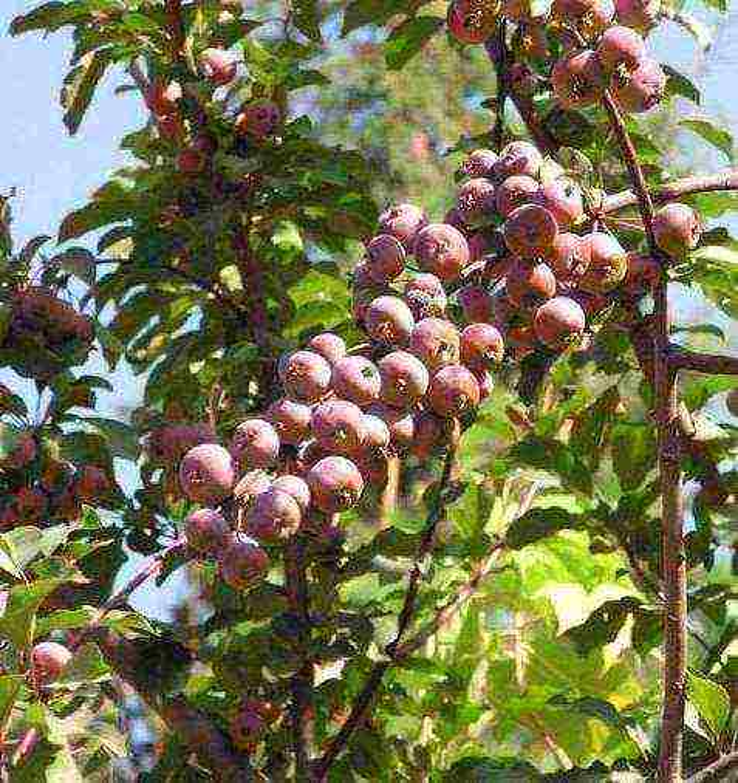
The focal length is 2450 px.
[request] how much farther is the green leaf at (82, 87) compared to the ripe red fruit at (208, 474)
[reply] Around 2.3 feet.
[request] What's the range from the camera to the thick branch at (401, 622)?
[reply] Around 6.0 feet.
[request] Estimate the camera's range to the point at (44, 661).
[reply] Around 5.0 feet.
[request] How far away from the viewer does the serrated leaf at (709, 701) sit?
[reply] Around 5.3 feet.
